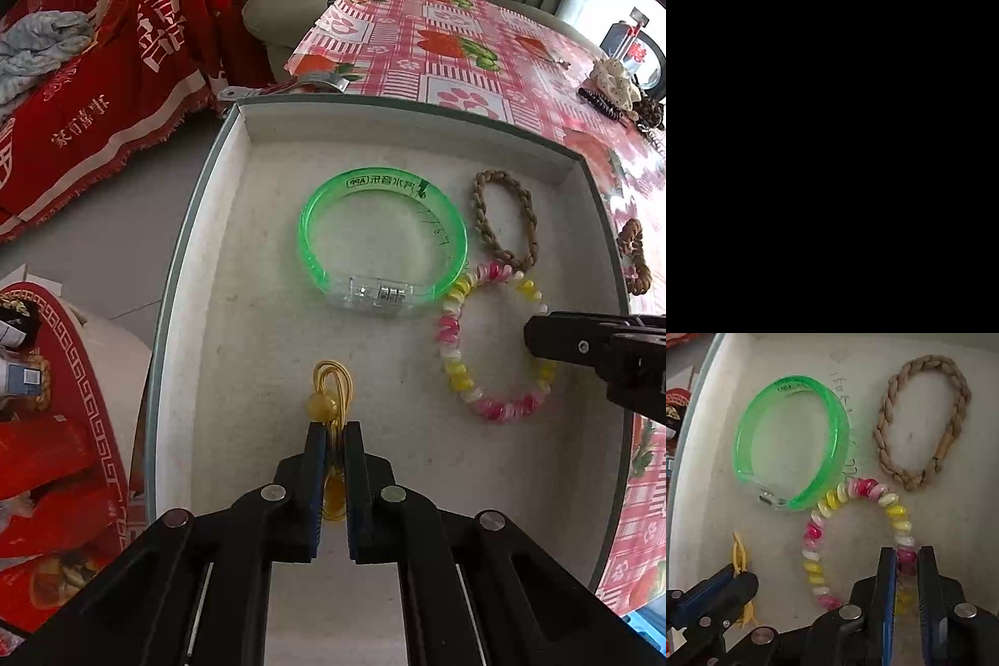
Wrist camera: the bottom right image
**Depth comparison between the spot at (719,514) and the spot at (966,646): which is farther?**
The spot at (719,514)

**What's the camera's distance to the spot at (799,388) (centimeters)?**
15.6 centimeters

**Find the depth of the spot at (799,574). Use centimeters.**
15.8 centimeters

**Tell me how far into the scene the spot at (736,443) sits, measured from the camera. Use centimeters.**
16.9 centimeters

**quick q: the spot at (900,343) under 5.6 centimeters from the cam?**
No

**Is the spot at (834,369) at less than 6 centimeters from the camera?**
No

